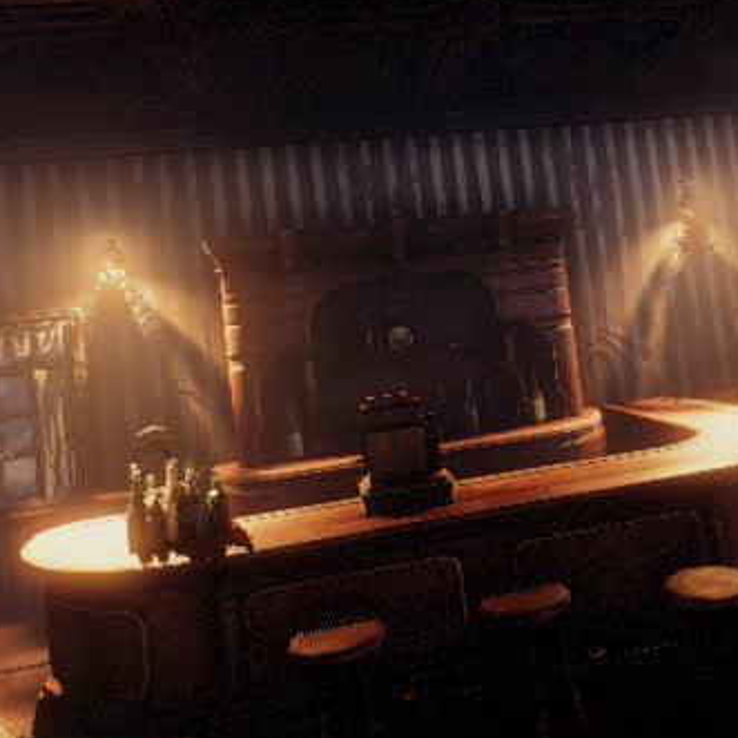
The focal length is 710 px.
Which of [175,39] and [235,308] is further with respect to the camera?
[235,308]

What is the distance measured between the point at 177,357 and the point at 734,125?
592cm

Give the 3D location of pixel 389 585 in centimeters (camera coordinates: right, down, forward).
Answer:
(13, 107, 383)

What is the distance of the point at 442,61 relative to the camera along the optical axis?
5.18 meters

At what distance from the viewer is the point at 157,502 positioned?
4164mm

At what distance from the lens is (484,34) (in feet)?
15.5

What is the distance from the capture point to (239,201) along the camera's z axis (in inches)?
256

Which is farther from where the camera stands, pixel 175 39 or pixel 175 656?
pixel 175 39

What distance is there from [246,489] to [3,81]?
3414 millimetres

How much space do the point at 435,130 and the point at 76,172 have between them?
125 inches

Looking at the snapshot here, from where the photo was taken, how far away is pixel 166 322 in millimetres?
6532

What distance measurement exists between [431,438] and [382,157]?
11.3 ft

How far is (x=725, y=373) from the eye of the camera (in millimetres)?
6831

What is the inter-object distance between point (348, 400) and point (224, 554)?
2.99 metres

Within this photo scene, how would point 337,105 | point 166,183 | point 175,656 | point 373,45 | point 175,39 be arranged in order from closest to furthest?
1. point 175,656
2. point 175,39
3. point 373,45
4. point 337,105
5. point 166,183

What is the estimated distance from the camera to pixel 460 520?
3.89 meters

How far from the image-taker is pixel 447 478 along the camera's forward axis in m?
4.01

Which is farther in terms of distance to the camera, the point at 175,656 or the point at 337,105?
the point at 337,105

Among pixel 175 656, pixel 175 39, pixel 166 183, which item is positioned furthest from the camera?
pixel 166 183

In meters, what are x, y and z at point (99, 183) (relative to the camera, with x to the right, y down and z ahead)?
(-2.32, -1.66, 6.44)

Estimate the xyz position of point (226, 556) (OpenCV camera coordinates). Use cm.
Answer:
(-65, 86, 369)

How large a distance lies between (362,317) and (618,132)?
3191mm

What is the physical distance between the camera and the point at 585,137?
6639mm
